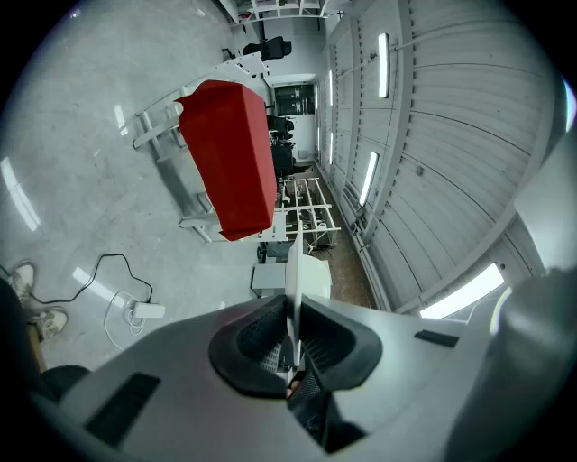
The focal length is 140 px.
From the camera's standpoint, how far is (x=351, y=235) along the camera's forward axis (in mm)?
3945

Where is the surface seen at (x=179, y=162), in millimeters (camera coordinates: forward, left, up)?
(959, 983, 601)

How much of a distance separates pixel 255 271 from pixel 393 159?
11.157 feet

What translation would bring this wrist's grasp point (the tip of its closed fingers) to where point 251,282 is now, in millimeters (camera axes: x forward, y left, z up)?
(2405, 755, -990)

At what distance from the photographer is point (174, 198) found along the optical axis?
923mm

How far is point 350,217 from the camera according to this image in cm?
413.2

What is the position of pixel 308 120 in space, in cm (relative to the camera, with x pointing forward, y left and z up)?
(500.0, -85.1, 478.0)

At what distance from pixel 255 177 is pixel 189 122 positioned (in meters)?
0.436

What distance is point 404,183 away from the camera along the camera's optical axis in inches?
79.06

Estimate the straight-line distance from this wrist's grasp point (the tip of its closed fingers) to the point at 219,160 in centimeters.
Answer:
74.0

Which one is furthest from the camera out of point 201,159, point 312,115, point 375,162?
point 312,115

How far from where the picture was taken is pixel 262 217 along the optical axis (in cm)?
87.4

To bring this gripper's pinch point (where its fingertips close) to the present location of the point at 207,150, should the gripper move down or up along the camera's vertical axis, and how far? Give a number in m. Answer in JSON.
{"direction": "up", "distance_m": 0.450}

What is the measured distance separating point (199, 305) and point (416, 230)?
323.7cm

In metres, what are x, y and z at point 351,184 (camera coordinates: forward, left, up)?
(4.124, -2.024, 1.480)

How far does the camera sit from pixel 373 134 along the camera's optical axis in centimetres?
261.4

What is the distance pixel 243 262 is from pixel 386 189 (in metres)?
3.144

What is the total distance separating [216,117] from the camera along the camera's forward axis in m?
0.469

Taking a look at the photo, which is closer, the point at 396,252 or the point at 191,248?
the point at 191,248

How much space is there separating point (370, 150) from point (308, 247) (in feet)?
9.743

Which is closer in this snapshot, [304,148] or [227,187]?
[227,187]

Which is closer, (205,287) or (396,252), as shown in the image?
(205,287)

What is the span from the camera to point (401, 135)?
1651 mm

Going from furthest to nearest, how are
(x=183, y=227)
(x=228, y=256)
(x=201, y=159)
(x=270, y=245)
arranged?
(x=270, y=245), (x=228, y=256), (x=183, y=227), (x=201, y=159)

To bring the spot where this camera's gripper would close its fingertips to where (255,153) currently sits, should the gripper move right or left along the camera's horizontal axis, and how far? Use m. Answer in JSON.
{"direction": "left", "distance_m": 0.176}

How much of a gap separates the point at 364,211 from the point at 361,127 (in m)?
2.444

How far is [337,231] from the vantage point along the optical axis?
4.161 meters
